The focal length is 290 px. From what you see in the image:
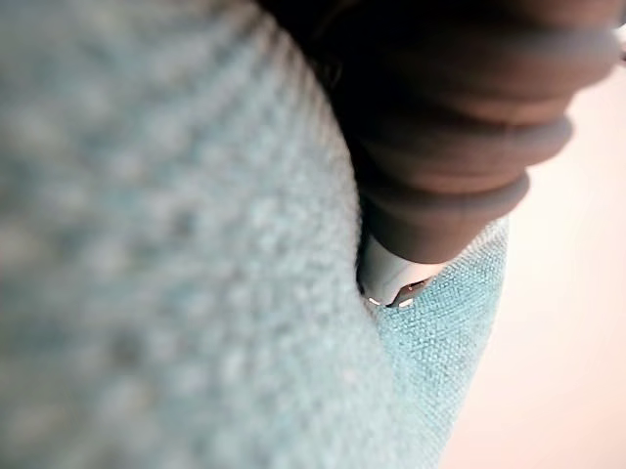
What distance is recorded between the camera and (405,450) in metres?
0.073

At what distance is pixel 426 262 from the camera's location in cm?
6.5

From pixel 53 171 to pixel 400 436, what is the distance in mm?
83

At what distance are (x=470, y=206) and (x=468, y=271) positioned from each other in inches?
2.31

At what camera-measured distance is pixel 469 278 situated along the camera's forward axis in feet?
0.331

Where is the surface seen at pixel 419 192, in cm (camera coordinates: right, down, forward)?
(1.7, -0.9, 5.2)

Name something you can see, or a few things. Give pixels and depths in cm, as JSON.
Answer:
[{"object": "dark ribbed covers", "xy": [460, 147], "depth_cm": 4.4}]

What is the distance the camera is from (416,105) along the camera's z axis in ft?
0.151

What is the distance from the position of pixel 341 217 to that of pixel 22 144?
0.045m

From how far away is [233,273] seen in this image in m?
0.041

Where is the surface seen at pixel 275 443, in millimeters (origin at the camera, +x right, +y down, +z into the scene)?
(-6, 26, 39)

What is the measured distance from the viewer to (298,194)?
0.163ft

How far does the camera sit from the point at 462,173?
0.047 m

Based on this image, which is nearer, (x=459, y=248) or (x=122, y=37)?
(x=122, y=37)

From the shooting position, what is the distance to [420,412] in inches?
3.58

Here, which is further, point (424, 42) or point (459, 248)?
point (459, 248)
